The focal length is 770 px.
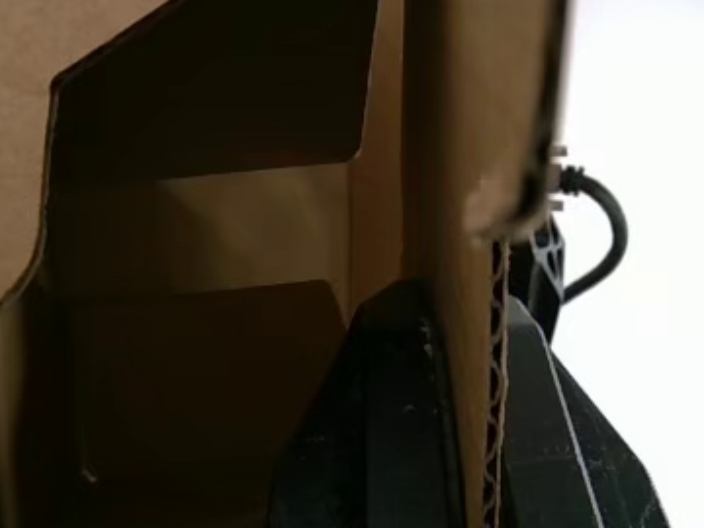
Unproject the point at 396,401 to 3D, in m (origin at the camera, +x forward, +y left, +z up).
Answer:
(0.069, -0.004, -0.012)

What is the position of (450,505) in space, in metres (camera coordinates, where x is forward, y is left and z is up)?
(0.061, -0.008, -0.019)

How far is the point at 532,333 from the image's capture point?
75 mm

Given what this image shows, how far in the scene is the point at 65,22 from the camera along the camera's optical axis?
5.9 centimetres

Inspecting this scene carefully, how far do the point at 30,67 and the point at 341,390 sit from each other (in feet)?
0.12

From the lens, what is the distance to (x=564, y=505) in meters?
0.06

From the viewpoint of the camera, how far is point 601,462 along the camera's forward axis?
0.07 m

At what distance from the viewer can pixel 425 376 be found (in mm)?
71

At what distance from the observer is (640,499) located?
0.06 metres

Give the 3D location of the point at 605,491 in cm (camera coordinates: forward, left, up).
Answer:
(6.4, -2.1, -1.9)

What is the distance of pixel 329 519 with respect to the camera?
6.2 cm

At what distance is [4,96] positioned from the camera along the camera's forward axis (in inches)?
2.27

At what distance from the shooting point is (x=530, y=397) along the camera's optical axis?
0.07 m
